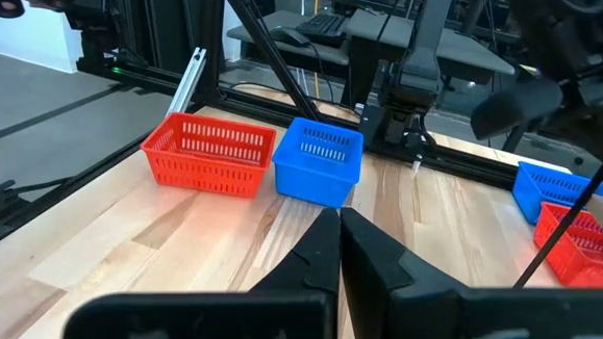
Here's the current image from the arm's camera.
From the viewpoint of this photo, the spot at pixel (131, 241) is 13.7 inches away.
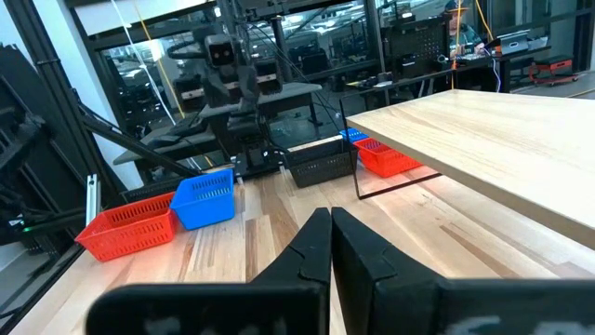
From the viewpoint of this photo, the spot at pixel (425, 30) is 85.9 inches away.
